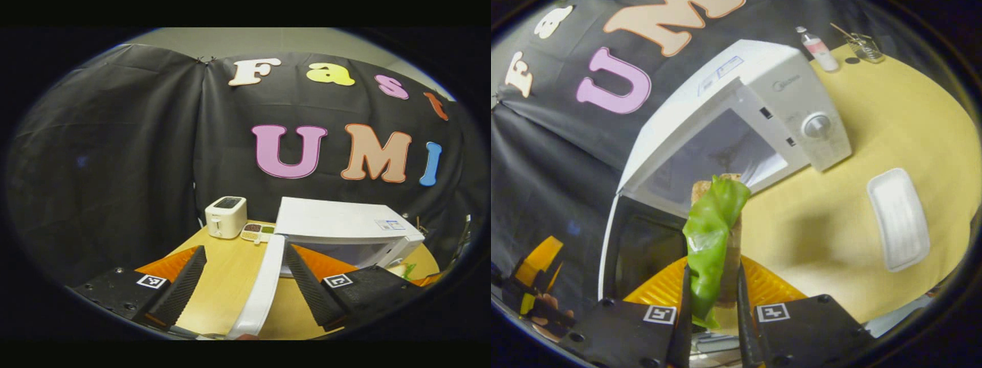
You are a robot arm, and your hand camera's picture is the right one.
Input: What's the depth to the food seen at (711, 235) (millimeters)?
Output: Looks like 111 millimeters.
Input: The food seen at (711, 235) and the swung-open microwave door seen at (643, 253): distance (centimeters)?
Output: Around 27.0 centimeters, point to point.
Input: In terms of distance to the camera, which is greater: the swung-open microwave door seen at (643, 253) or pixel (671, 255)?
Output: Pixel (671, 255) is more distant.
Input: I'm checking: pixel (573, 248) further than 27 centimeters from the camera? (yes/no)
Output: Yes
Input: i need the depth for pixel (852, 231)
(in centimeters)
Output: Somewhere near 25.0 centimeters.
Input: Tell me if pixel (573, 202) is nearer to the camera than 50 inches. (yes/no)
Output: Yes
